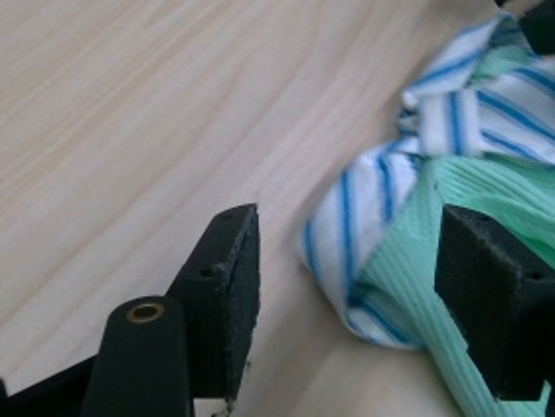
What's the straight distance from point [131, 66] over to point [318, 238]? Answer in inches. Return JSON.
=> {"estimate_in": 4.5}
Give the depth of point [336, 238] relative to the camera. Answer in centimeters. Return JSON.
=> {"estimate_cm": 13.5}
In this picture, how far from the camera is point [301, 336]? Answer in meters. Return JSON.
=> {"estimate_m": 0.141}
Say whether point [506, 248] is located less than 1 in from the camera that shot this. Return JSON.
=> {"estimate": false}
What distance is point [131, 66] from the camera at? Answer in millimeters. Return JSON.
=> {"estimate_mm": 187}
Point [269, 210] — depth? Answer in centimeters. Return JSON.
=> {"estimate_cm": 15.9}
